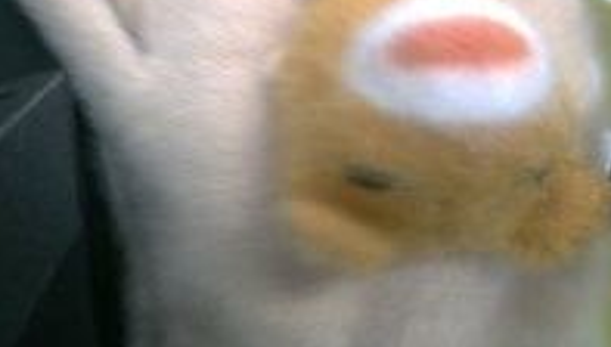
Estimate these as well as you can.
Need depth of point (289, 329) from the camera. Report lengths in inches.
4.1 inches
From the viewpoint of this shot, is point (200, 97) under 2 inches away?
No
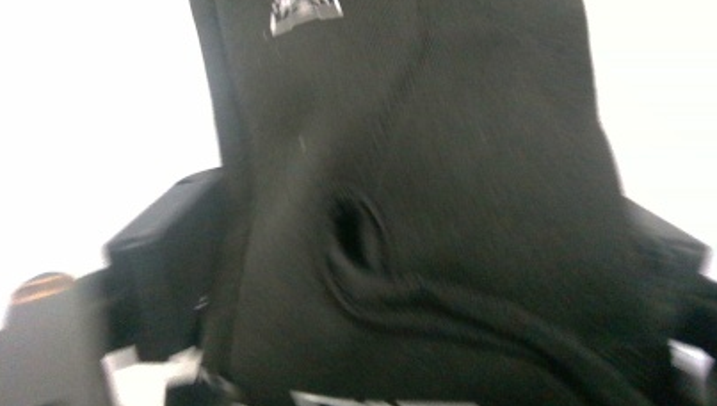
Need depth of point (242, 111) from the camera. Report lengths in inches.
4.0 inches
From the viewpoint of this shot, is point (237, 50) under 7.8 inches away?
Yes
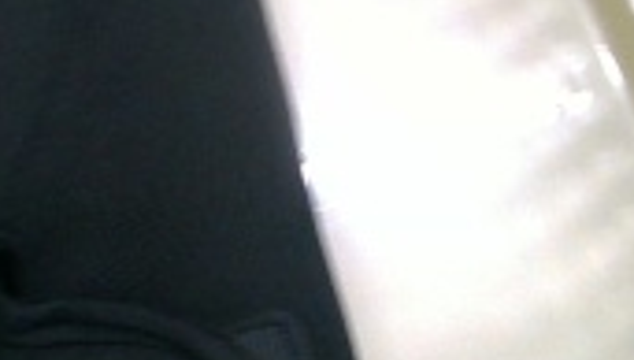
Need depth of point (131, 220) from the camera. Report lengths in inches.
6.9 inches
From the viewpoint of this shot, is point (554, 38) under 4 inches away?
No
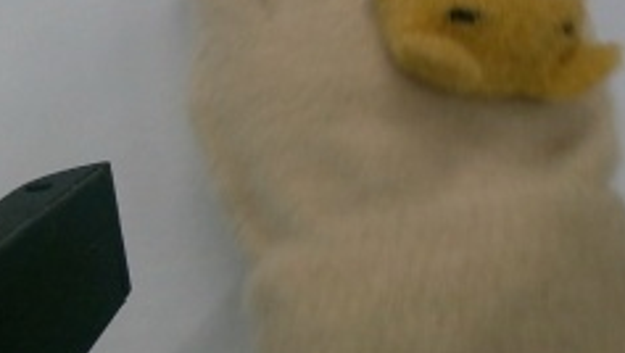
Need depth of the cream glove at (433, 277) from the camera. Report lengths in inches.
3.8 inches
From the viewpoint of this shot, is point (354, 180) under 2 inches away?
No
